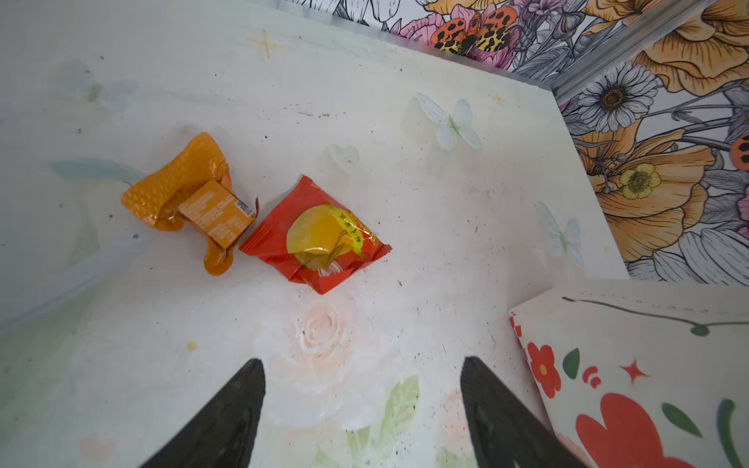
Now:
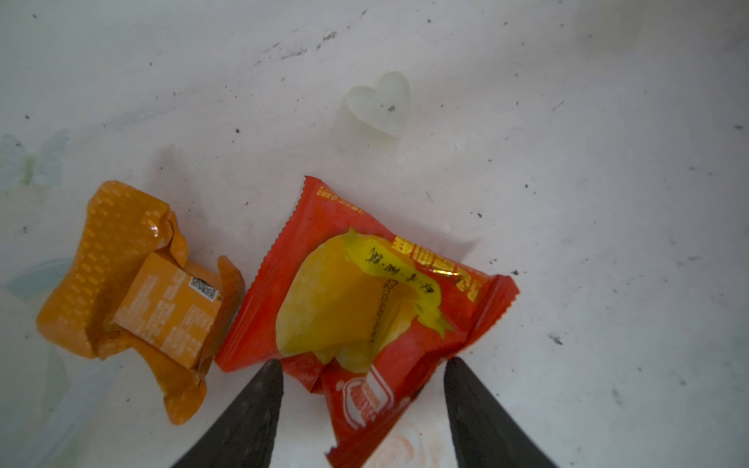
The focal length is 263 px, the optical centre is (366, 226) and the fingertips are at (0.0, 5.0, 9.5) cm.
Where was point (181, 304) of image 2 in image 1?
[227, 212]
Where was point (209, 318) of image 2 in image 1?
[243, 225]
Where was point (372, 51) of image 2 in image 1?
[345, 132]
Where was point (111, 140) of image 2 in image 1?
[176, 104]
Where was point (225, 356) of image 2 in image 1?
[247, 247]
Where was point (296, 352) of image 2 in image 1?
[295, 251]
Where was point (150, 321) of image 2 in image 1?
[204, 216]
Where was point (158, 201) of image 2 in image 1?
[222, 155]
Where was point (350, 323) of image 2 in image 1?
[324, 244]
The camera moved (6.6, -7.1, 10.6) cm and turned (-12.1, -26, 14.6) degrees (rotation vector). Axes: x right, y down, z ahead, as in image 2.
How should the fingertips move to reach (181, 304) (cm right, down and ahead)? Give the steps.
Same point in image 1: (227, 212)
Lens distortion: small
With the camera's turn undone = (227, 212) rotated by (12.1, 26, -14.6) degrees = (349, 178)
Parallax in x = 349 - 181 = 168 px
Pixels from centre = 349 - 366 = -17 px
Depth = (focal length * move right - pixels from centre * move ahead) / parallax = (263 * 6.6 - (-17) * 10.6) / 168 = (1735.8 - (-180.2)) / 168 = 1916 / 168 = 11.4 cm
Right of the camera ≈ -8.0 cm
Down from the camera ≈ 3.1 cm
Offset = (right, down, depth) - fingertips = (-8.0, 3.1, 11.4) - (0.0, 5.0, 9.5) = (-8.0, -1.9, 1.9) cm
Between the fingers? no
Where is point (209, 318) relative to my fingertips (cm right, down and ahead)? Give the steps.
Same point in image 1: (243, 225)
Lens distortion: small
With the camera's turn undone = (243, 225) rotated by (12.1, 26, -14.6) degrees = (365, 185)
Parallax in x = 365 - 209 = 156 px
Pixels from centre = 365 - 366 = -1 px
Depth = (focal length * move right - pixels from centre * move ahead) / parallax = (263 * 6.6 - (-1) * 10.6) / 156 = (1735.8 - (-10.6)) / 156 = 1746.4 / 156 = 11.2 cm
Right of the camera ≈ -6.7 cm
Down from the camera ≈ 3.7 cm
Offset = (right, down, depth) - fingertips = (-6.7, 3.7, 11.2) - (0.0, 5.0, 9.5) = (-6.7, -1.3, 1.7) cm
Between the fingers? no
